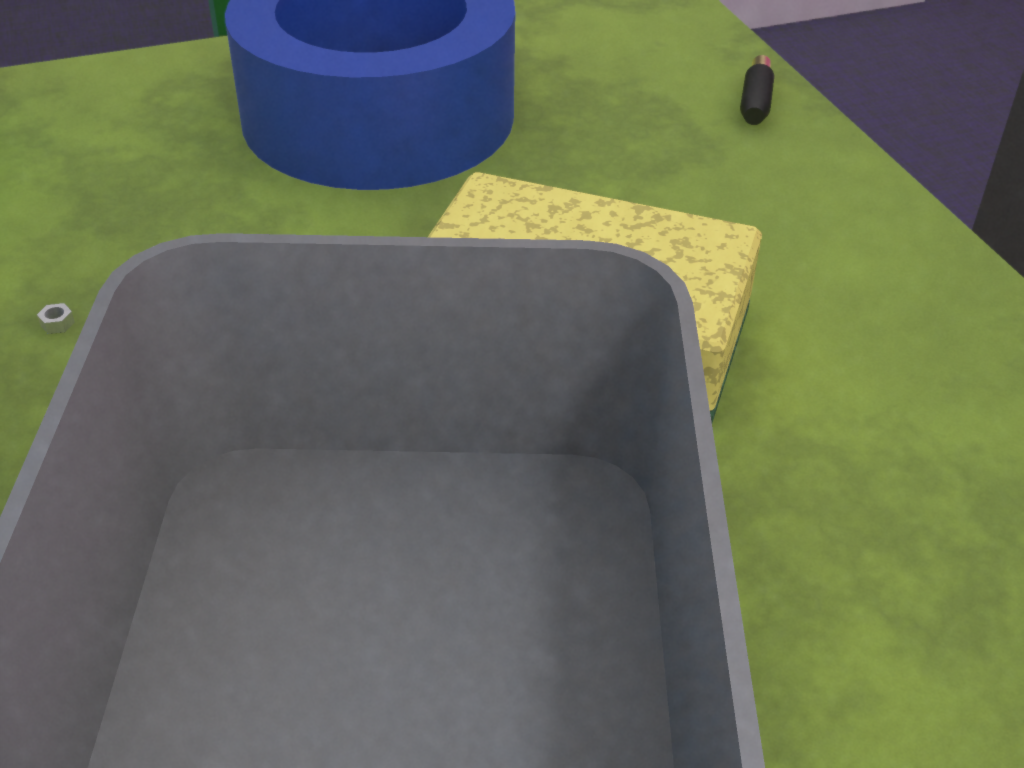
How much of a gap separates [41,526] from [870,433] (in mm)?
242

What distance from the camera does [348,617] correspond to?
1.036 ft

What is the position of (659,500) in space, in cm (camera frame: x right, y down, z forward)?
(3.9, 3.1, 32.3)

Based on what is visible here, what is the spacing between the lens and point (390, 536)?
13.25 inches

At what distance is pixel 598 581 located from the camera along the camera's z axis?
1.069 ft

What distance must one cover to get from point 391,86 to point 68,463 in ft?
0.732

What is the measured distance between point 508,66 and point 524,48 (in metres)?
0.086

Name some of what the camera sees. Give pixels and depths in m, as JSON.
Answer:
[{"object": "nut", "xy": [55, 318], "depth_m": 0.409}]

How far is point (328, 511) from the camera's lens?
343 mm

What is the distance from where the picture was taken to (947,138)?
1852 mm

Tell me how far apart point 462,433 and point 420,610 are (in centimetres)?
6.0

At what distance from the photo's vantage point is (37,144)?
1.617 feet

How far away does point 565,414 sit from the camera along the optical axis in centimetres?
35.0

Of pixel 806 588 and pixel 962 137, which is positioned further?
pixel 962 137

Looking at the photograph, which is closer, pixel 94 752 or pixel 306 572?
pixel 94 752

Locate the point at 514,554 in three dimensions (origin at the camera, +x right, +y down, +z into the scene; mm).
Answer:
(1, 47, 332)

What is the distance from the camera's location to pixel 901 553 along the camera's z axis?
338 millimetres

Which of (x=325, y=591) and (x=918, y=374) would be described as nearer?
(x=325, y=591)
